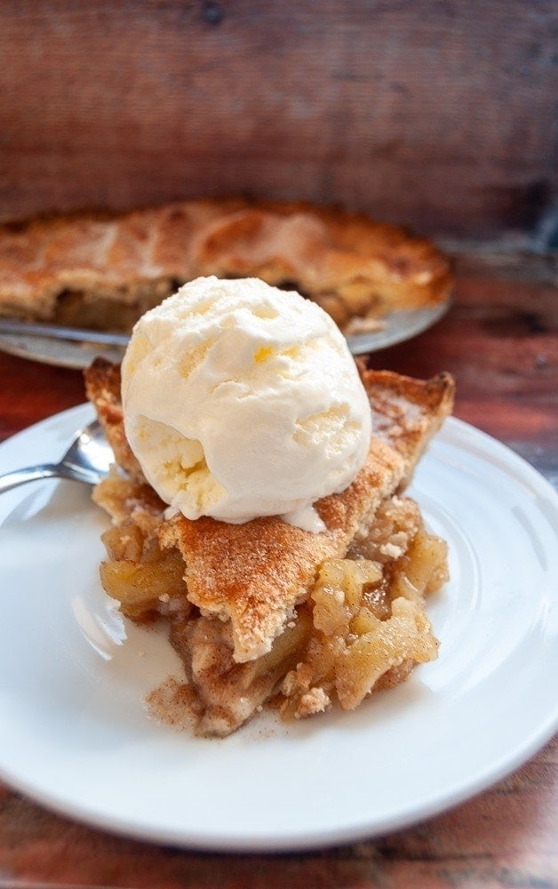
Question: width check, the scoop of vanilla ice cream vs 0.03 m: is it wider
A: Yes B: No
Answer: A: Yes

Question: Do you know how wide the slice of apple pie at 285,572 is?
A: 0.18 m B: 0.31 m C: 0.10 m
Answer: C: 0.10 m

